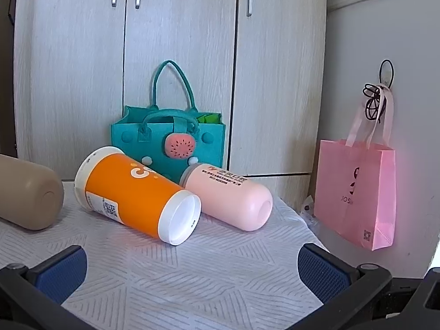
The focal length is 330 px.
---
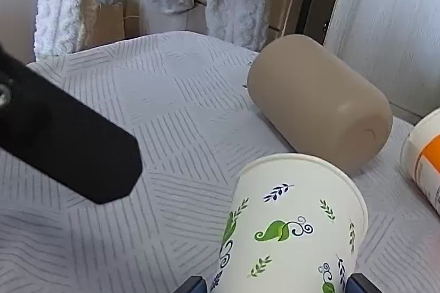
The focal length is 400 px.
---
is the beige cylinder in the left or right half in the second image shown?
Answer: Right
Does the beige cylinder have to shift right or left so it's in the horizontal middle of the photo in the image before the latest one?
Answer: Right
